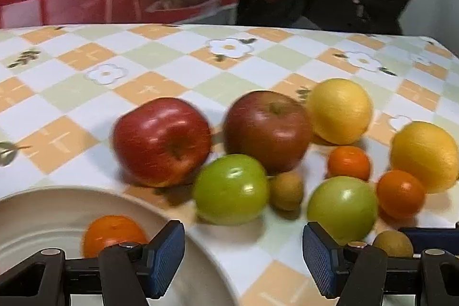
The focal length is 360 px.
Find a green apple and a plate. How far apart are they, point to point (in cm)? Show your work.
Green apple: at (231, 191), depth ≈ 21.3 cm
Plate: at (25, 223), depth ≈ 19.3 cm
Offset in the image plane ≈ 13.3 cm
Depth offset = 21.3 - 19.3 = 2.0 cm
Distance = √(offset in the image plane² + depth offset²) = √(13.3² + 2.0²) = 13.4 cm
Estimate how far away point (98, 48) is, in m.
0.398
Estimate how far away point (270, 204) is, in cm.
25.4
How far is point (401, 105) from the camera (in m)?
0.382
